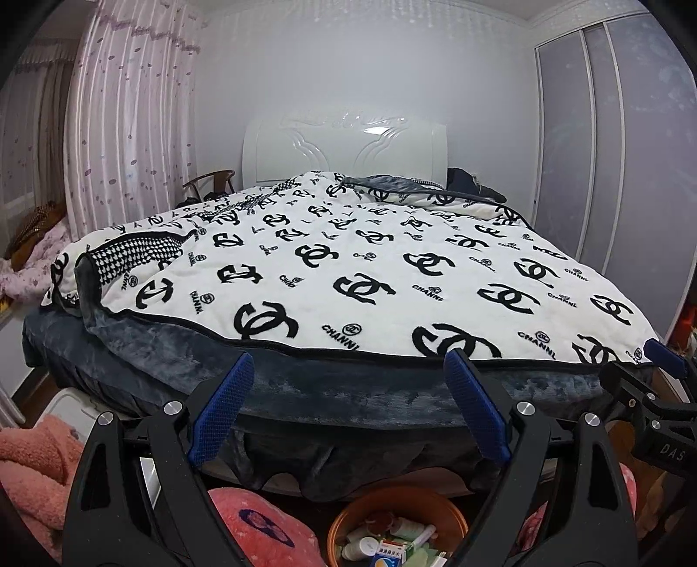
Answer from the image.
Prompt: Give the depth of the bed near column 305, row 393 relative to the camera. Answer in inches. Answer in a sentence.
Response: Relative to the camera, the bed near column 305, row 393 sits at a depth of 11.2 inches.

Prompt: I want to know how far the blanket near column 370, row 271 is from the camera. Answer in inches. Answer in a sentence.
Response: The blanket near column 370, row 271 lies at roughly 21.4 inches from the camera.

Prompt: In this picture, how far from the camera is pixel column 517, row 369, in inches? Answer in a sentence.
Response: The distance from the camera to pixel column 517, row 369 is 11.2 inches.

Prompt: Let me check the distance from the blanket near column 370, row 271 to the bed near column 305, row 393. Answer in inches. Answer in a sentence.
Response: Measured point to point, the blanket near column 370, row 271 and the bed near column 305, row 393 are 12.3 inches apart.

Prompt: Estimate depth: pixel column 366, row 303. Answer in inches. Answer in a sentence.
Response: Judging by eye, pixel column 366, row 303 is 16.9 inches from the camera.

